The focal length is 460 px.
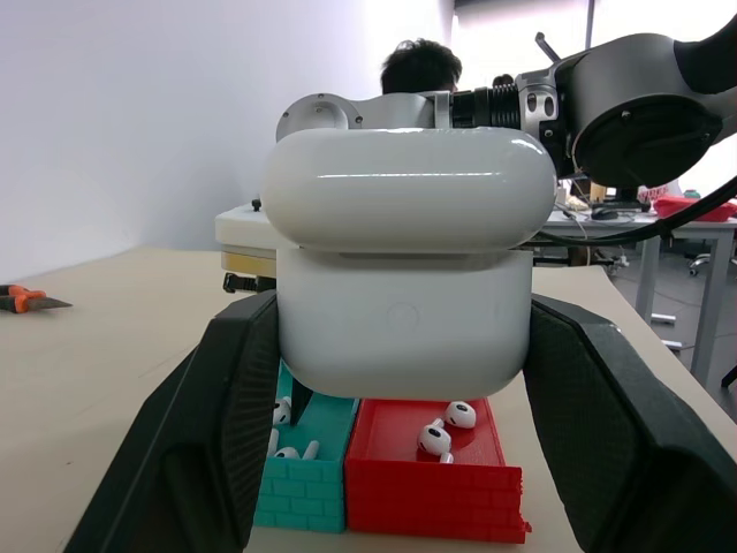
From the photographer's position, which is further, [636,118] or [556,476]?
[636,118]

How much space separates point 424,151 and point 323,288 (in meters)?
0.031

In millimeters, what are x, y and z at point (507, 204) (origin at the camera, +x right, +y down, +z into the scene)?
(23, -12, 74)

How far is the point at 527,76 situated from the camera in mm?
262

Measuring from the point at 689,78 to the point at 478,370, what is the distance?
0.222 m

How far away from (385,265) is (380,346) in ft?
0.050

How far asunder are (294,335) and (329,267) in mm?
15

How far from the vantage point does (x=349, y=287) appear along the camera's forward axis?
0.086 metres

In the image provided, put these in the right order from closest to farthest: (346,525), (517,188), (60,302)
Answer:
(517,188)
(346,525)
(60,302)

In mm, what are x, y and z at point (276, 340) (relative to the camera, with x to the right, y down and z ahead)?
(-18, 12, 92)

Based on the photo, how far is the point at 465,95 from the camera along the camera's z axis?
26.6cm

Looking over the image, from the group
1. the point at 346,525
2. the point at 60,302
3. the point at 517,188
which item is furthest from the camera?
the point at 60,302

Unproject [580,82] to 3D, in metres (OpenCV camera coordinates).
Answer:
(0.114, -0.106, 0.242)

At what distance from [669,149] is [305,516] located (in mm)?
264

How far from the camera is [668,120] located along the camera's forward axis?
22.4 cm

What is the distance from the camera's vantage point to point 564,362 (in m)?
0.076

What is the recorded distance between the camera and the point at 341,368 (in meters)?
0.088

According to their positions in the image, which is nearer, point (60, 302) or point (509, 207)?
point (509, 207)

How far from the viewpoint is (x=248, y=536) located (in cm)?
7.2

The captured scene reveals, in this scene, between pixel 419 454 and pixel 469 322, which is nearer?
pixel 469 322

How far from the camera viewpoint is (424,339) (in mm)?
85

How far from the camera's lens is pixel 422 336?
3.36 inches

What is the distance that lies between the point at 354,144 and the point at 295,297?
0.102 feet
